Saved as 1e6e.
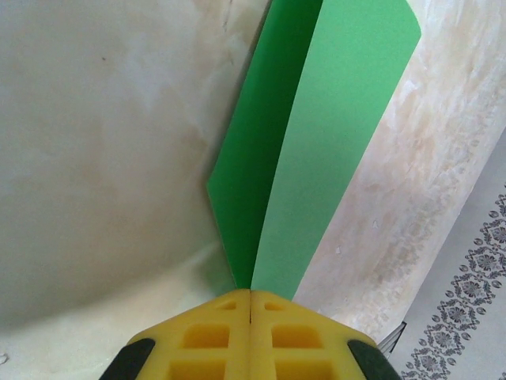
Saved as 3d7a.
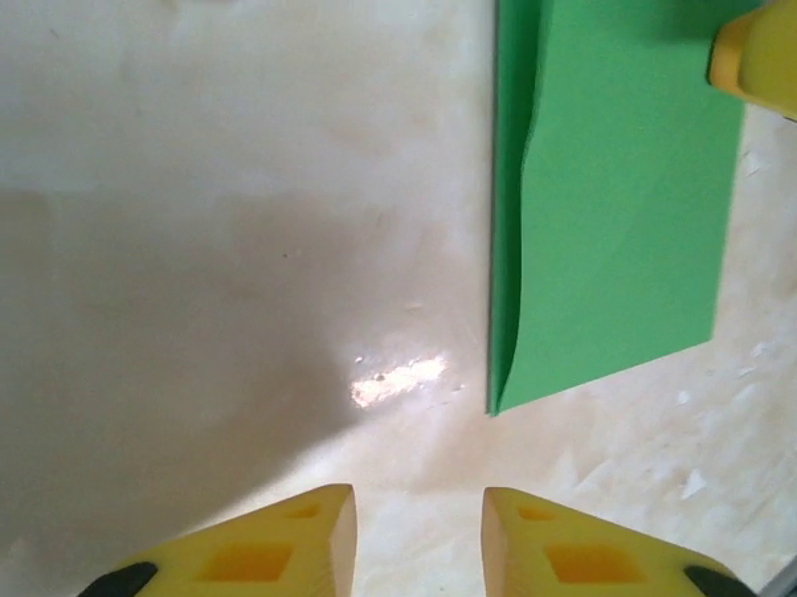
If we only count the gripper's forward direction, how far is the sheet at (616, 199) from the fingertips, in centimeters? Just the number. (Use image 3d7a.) 6.5
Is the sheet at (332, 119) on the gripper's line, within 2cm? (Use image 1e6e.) no
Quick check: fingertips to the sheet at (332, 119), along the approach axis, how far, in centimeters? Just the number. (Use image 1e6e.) 5.7
